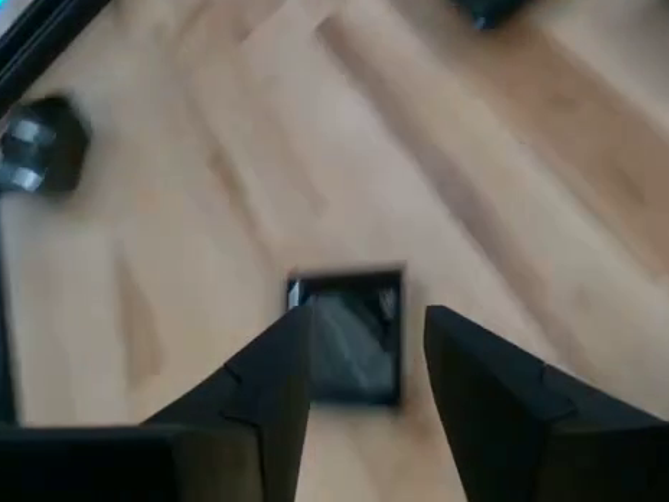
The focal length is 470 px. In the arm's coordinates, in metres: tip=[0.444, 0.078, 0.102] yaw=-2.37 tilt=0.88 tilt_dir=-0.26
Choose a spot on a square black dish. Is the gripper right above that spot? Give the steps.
Square black dish: pixel (352, 299)
Where the gripper would land: (491, 363)
Error right in the picture ≈ -0.058 m
Error up in the picture ≈ 0.032 m
Picture right, in the arm's axes = (cos(yaw), sin(yaw)) = (cos(-2.37), sin(-2.37)) = (-0.717, -0.697)
Picture up, in the arm's axes = (-sin(yaw), cos(yaw)) = (0.697, -0.717)
Move = error right * picture right + error up * picture up = -0.058 * (-0.717, -0.697) + 0.032 * (0.697, -0.717) = (0.064, 0.017) m
Goal = tip + move = (0.444, 0.078) + (0.064, 0.017) = (0.508, 0.095) m
Length of the move = sqrt(0.064^2 + 0.017^2) = 0.066 m
Lined up (within 0.02 m)? 0.066 >= 0.02, so no
